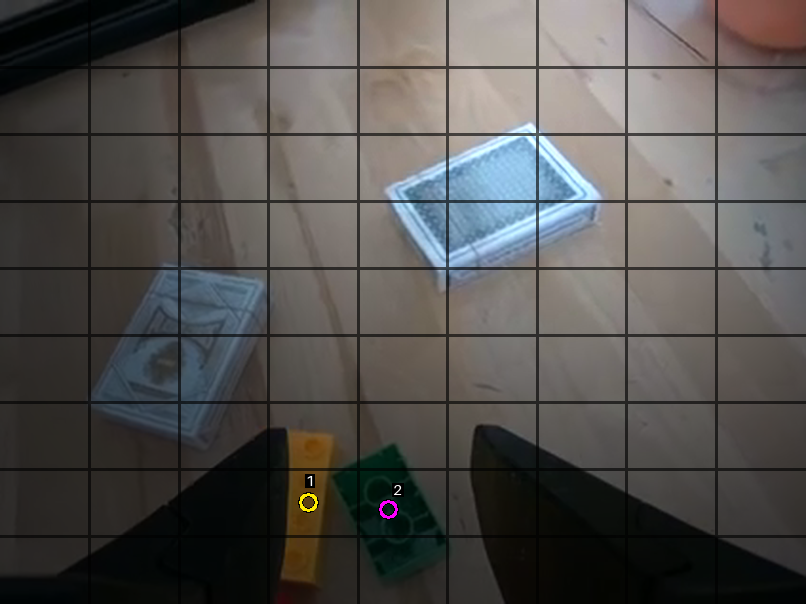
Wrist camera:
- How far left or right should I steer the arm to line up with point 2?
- right 1.8 cm
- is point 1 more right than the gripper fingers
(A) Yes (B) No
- B
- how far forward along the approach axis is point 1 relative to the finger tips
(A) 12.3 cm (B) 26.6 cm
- A
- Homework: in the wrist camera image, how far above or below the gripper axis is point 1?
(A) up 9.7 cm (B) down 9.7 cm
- B
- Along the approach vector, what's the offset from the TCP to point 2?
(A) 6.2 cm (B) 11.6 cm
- B
